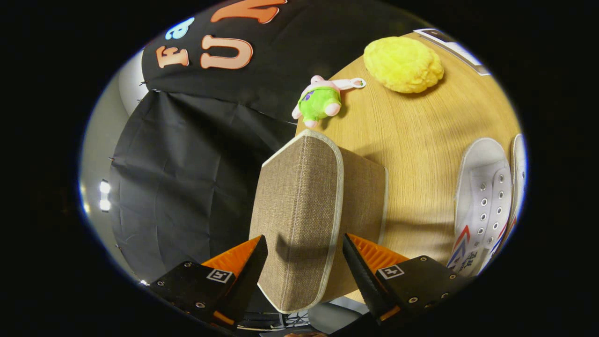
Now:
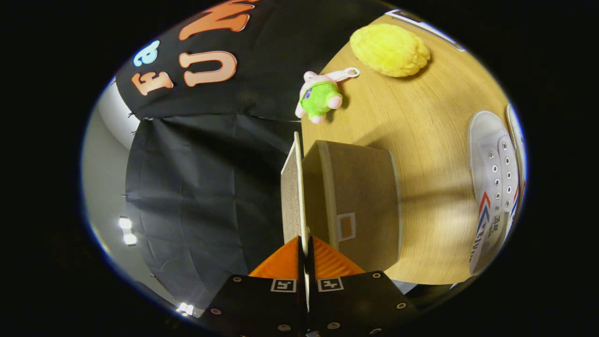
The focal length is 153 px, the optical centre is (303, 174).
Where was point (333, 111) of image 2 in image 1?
[329, 118]
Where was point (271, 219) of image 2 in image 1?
[243, 214]
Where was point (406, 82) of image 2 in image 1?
[410, 99]
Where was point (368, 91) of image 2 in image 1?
[369, 103]
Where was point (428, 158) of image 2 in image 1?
[412, 181]
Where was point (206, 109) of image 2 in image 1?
[211, 93]
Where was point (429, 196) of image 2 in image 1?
[406, 222]
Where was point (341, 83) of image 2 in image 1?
[345, 92]
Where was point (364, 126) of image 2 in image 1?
[354, 138]
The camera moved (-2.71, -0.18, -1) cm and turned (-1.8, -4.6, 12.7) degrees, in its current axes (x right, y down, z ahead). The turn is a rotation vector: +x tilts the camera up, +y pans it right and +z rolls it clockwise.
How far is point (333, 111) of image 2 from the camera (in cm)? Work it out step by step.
In image 1: (329, 118)
Lens distortion: too large to triangulate
Depth by eye ≈ 45.7 cm
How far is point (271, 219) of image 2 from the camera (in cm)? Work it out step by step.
In image 1: (243, 214)
Lens distortion: too large to triangulate
Depth by eye ≈ 87.2 cm
